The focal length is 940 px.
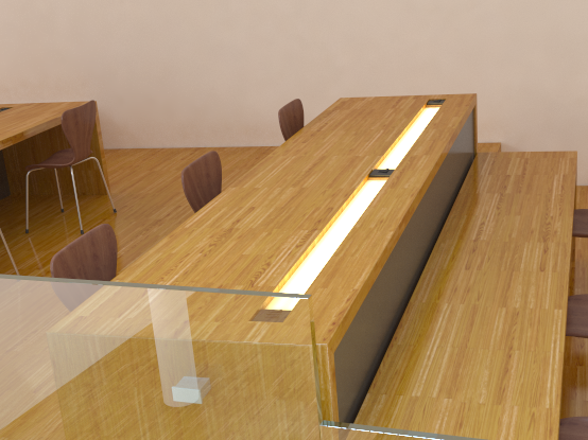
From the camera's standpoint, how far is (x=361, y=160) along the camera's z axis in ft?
12.8

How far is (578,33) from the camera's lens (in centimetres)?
622

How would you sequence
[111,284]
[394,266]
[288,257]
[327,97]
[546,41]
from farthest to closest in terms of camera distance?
[327,97]
[546,41]
[394,266]
[288,257]
[111,284]

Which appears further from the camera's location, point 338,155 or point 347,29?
point 347,29

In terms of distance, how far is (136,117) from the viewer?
24.0 feet

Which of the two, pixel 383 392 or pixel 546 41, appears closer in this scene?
pixel 383 392

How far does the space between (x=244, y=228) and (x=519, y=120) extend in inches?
150

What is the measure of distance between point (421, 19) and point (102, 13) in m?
2.41

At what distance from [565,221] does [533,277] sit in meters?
0.66

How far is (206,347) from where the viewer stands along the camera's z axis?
87.1 inches

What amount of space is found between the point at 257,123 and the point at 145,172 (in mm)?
962

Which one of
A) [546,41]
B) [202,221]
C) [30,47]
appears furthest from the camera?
[30,47]

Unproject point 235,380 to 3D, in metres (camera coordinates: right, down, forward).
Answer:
(-0.14, 0.38, 2.21)

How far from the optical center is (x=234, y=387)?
87.4 inches

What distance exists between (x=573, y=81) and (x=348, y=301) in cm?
436

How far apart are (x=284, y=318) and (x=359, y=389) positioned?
1.93ft

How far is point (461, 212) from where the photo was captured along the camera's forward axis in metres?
4.15

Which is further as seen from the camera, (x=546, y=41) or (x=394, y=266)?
(x=546, y=41)

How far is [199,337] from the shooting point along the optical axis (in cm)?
221

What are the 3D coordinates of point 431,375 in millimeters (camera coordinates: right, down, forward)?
(396, 450, 2698)

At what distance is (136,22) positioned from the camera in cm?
708

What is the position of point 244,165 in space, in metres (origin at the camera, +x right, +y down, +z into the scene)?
(-0.34, -0.37, 6.55)

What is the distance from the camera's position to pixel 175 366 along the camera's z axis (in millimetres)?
2263
